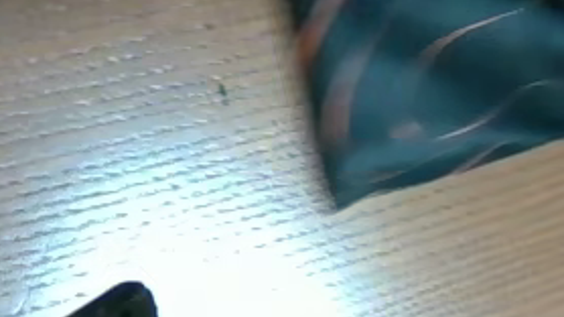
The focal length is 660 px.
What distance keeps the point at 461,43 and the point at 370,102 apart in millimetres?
34

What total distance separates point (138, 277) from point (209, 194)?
29 mm

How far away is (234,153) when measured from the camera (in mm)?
193

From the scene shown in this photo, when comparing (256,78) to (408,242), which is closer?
(256,78)

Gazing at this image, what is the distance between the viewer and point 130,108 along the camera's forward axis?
18.3 cm

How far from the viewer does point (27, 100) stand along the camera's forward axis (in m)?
0.177

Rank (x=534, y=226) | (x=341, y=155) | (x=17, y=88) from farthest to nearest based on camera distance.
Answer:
(x=534, y=226) > (x=341, y=155) > (x=17, y=88)

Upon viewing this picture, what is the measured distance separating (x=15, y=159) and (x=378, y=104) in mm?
97

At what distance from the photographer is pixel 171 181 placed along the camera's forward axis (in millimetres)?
191

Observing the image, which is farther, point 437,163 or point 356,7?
point 437,163

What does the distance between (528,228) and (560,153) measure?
29 millimetres

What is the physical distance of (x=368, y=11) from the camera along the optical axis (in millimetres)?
187

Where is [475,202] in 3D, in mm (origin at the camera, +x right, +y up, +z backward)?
(65, -15, -215)

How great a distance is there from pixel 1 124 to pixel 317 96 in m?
0.081

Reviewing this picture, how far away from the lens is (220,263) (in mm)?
201

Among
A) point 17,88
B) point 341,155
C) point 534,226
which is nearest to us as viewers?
point 17,88

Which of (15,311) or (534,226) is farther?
(534,226)

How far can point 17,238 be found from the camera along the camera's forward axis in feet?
0.611

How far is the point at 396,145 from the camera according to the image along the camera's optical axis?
7.98 inches

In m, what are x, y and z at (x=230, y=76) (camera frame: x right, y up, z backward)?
(-0.013, 0.023, -0.186)

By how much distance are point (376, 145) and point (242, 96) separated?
4.4 cm

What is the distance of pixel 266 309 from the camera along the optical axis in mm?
208

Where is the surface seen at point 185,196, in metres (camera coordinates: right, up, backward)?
(-0.025, -0.010, -0.193)
